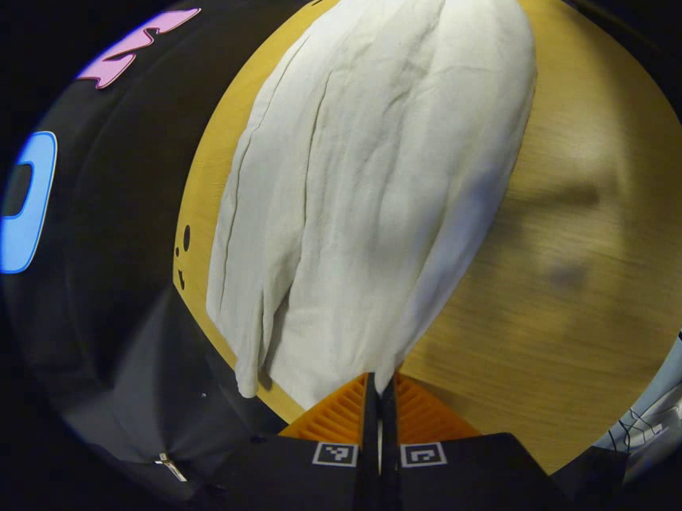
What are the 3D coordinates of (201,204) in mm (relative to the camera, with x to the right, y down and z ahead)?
(-257, -106, 412)

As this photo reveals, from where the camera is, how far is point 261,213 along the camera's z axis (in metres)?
0.232

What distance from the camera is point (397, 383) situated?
0.118m

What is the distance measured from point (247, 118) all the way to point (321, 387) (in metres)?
0.415

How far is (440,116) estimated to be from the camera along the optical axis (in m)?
0.107

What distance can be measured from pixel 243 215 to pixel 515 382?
28.2 centimetres

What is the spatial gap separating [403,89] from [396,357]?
18.1 centimetres

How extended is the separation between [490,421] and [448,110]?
0.190 m

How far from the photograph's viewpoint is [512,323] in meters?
0.092

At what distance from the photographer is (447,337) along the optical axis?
0.374 feet

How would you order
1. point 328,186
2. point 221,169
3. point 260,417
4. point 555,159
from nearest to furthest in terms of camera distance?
point 555,159 → point 328,186 → point 221,169 → point 260,417

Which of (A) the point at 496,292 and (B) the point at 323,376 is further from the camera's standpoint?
(B) the point at 323,376

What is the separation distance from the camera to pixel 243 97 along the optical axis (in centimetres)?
38.3

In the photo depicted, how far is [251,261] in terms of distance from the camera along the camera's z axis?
0.240m

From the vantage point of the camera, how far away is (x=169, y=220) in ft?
1.785

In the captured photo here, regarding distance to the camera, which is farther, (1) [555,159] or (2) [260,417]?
(2) [260,417]

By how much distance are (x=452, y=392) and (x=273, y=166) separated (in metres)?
0.247

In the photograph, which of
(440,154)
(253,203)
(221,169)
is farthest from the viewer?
(221,169)

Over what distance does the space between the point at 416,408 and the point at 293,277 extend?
0.132 meters

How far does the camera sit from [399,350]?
0.420 feet

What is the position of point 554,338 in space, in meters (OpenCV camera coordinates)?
(0.092, 0.042, 0.077)

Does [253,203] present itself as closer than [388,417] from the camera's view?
No

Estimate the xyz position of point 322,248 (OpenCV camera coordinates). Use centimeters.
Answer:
(-1.2, -0.5, 16.7)
